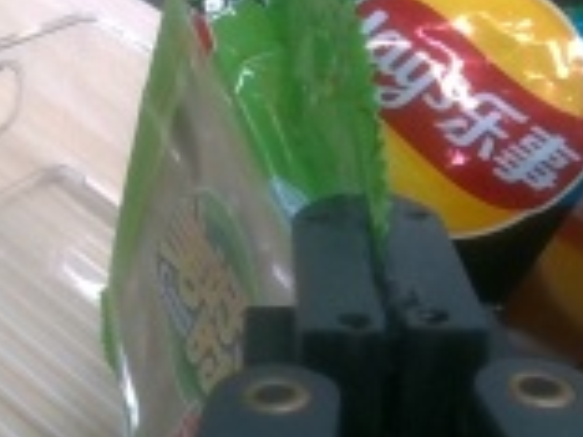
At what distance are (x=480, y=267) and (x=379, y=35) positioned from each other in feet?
0.172

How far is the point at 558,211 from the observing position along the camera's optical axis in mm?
162

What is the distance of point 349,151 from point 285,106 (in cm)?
2.7

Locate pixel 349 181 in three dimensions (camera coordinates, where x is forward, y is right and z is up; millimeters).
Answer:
(116, 8, 5)

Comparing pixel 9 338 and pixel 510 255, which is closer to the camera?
pixel 510 255

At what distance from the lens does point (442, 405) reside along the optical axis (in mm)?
79

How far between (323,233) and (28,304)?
8.87 inches

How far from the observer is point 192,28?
0.160 metres

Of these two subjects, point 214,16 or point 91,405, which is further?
point 91,405

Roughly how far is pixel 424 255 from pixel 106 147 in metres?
0.303

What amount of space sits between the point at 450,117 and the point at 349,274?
0.084 meters

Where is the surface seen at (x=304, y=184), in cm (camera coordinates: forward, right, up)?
(13.3, 0.2, 0.6)

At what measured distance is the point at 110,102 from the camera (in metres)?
0.406

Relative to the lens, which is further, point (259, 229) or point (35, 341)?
point (35, 341)

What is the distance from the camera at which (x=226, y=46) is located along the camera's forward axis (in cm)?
14.7

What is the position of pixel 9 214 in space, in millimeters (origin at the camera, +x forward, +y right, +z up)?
(328, -114, 2)

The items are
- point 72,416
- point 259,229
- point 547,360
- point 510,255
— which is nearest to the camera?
point 547,360

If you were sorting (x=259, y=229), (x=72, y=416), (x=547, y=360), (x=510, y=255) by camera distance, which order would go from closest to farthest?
1. (x=547, y=360)
2. (x=259, y=229)
3. (x=510, y=255)
4. (x=72, y=416)

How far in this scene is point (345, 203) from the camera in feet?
0.375

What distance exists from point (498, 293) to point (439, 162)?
0.030 m

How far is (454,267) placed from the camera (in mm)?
91

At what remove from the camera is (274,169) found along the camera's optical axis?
5.30 inches

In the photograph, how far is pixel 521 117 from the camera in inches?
6.38
